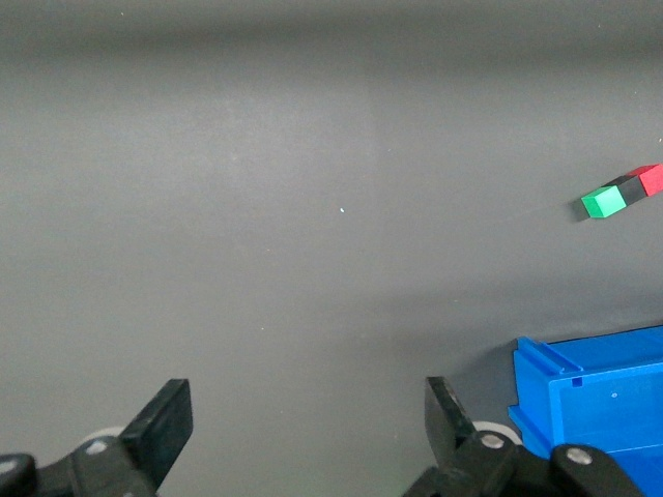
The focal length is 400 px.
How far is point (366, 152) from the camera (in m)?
0.604
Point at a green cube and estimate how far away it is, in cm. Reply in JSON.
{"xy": [604, 201], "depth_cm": 57.8}
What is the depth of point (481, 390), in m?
0.646
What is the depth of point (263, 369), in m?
0.643
